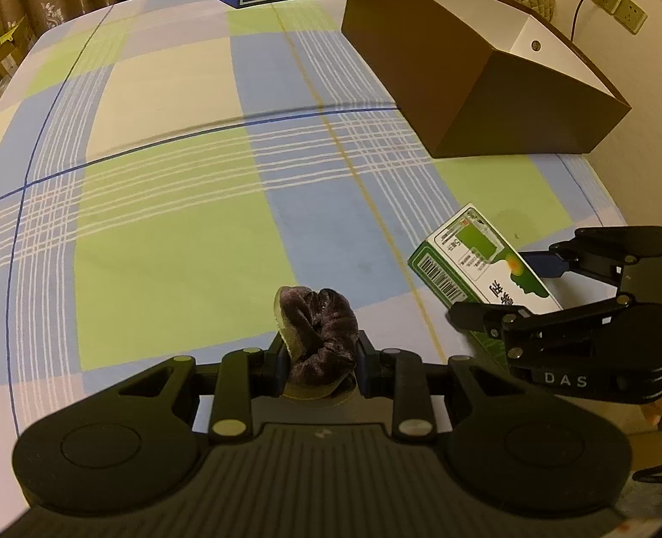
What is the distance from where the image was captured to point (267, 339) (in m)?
0.175

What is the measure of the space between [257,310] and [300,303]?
0.052 meters

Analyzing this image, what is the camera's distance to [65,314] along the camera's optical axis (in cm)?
15.3

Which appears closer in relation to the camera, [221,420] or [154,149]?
[221,420]

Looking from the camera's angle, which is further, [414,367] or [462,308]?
[462,308]

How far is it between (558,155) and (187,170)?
0.424 m

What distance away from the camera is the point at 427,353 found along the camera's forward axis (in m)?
0.187

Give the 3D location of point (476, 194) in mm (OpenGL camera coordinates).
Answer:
(127, 64, -253)

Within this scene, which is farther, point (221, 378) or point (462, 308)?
point (462, 308)

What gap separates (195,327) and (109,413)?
0.386 ft

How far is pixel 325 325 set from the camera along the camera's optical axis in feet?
0.458

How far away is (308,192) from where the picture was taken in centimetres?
22.2

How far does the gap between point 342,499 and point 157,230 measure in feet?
0.652

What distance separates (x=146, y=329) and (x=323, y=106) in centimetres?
23.2

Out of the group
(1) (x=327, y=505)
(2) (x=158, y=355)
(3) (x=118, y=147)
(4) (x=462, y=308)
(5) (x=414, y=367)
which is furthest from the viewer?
(3) (x=118, y=147)

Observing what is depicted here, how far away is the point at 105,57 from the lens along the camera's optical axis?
0.255 meters

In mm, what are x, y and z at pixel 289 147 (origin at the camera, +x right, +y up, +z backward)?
(-33, 95, -237)

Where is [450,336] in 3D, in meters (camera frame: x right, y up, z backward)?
(0.078, -0.044, -0.195)

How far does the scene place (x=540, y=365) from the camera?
0.110 m

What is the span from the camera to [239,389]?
7.8cm

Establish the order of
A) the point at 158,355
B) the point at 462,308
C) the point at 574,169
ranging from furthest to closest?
1. the point at 574,169
2. the point at 462,308
3. the point at 158,355

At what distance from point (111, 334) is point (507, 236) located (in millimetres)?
301

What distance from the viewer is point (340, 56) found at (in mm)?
308
